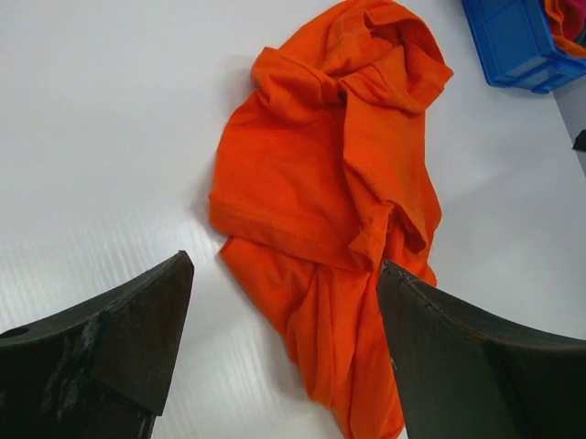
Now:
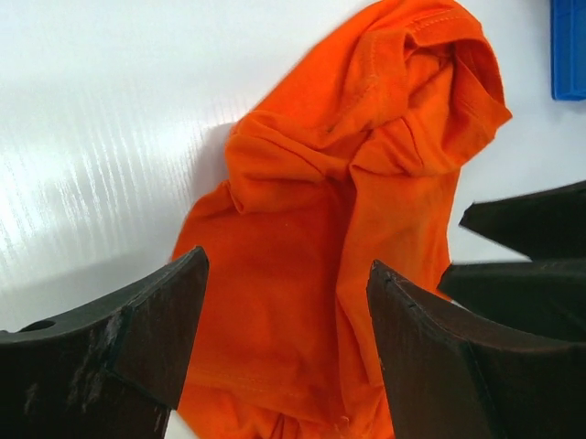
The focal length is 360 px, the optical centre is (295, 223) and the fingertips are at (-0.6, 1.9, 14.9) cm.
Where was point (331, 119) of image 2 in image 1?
[322, 65]
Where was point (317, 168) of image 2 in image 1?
[318, 79]
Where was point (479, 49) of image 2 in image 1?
[418, 28]
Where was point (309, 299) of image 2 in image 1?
[325, 176]
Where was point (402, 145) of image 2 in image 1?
[375, 81]
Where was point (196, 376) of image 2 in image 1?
[242, 228]
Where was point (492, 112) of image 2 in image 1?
[437, 70]
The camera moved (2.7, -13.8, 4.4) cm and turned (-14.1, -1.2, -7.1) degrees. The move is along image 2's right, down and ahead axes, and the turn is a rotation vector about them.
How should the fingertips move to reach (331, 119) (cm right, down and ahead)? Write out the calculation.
Match in image 1: (322, 65)
Lens distortion: small
With the camera's turn undone = (322, 65) rotated by (14.1, 1.2, 7.1) degrees = (363, -50)
Parallax in y = -50 - 119 = -169 px
Pixels from centre = -50 - 223 = -273 px
Depth = (focal length × move down - pixels from centre × move ahead) / parallax = (360 × (-13.8) - (-273) × 4.4) / (-169) = (-4968 - (-1201.2)) / (-169) = -3766.8 / (-169) = 22.3 cm
Right of the camera = (x - centre x) × depth / focal length = (331 - 295) × 22.3 / 360 = 2.2 cm
Down from the camera = (y - centre y) × depth / focal length = (119 - 223) × 22.3 / 360 = -6.4 cm
From the fingertips = (right, down, depth) - fingertips = (2.2, -6.4, 22.3) - (-0.6, 1.9, 14.9) = (2.8, -8.3, 7.4) cm
If I closed now, would that point be between the fingertips? no
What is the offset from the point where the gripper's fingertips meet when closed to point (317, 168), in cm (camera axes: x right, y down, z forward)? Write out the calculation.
Match in image 1: (318, 79)
Lens distortion: small
With the camera's turn undone = (318, 79) rotated by (14.1, 1.2, 7.1) degrees = (356, -32)
Parallax in y = -32 - 168 = -200 px
Pixels from centre = -32 - 223 = -255 px
Depth = (focal length × move down - pixels from centre × move ahead) / parallax = (360 × (-13.8) - (-255) × 4.4) / (-200) = (-4968 - (-1122)) / (-200) = -3846 / (-200) = 19.2 cm
Right of the camera = (x - centre x) × depth / focal length = (317 - 295) × 19.2 / 360 = 1.2 cm
Down from the camera = (y - centre y) × depth / focal length = (168 - 223) × 19.2 / 360 = -2.9 cm
From the fingertips = (right, down, depth) - fingertips = (1.2, -2.9, 19.2) - (-0.6, 1.9, 14.9) = (1.8, -4.8, 4.3) cm
If I closed now, would that point be between the fingertips? no
